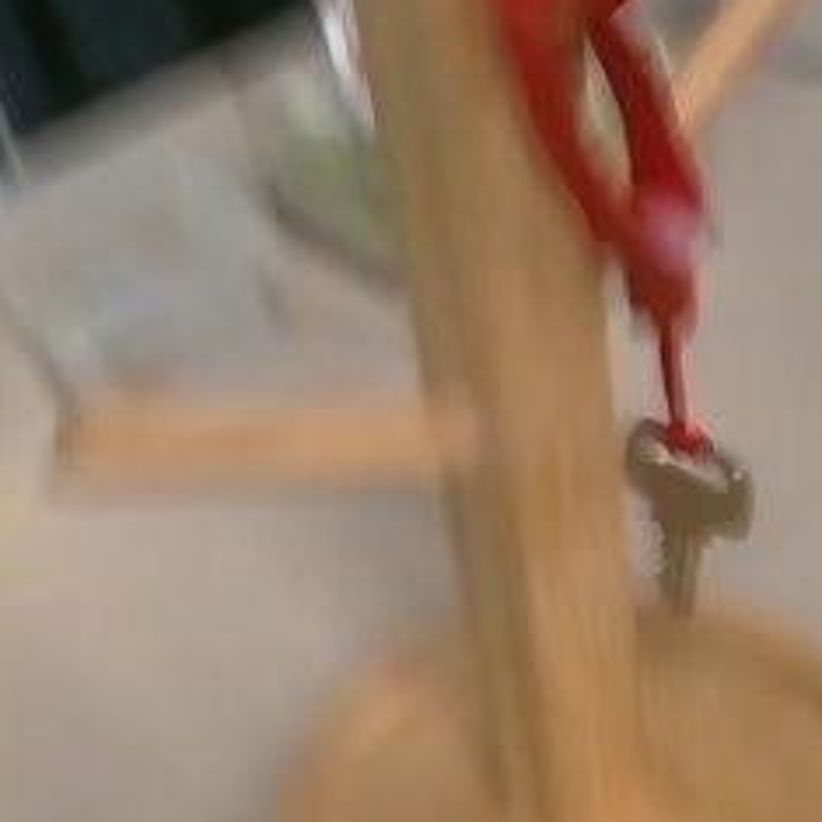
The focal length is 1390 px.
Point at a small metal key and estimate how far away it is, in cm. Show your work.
Position in the image: (687, 505)
Edges: (650, 520), (754, 489)
Size in pixels = √((754 − 650)² + (520 − 489)²) = 109 px
Real size ≈ 1.7 cm
Distance = focal length × real size / size in pixels = 1390 × 1.7 / 109 = 21.7 cm
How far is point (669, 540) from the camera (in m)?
0.22
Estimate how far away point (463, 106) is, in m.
0.17
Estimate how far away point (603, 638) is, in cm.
23.1
